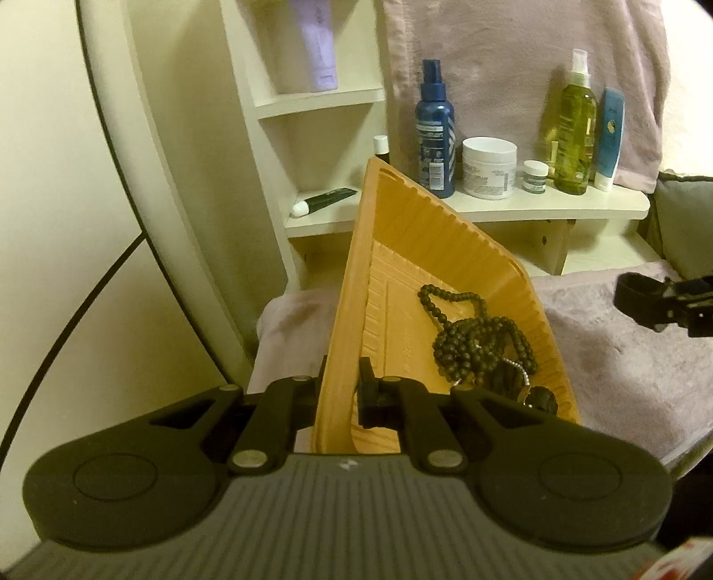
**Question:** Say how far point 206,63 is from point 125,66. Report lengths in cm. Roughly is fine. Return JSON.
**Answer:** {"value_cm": 11}

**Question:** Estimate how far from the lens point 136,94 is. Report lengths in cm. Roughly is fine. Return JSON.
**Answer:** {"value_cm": 31}

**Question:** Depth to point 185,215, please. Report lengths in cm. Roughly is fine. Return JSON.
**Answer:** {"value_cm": 44}

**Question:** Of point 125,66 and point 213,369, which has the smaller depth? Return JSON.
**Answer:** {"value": "point 125,66"}

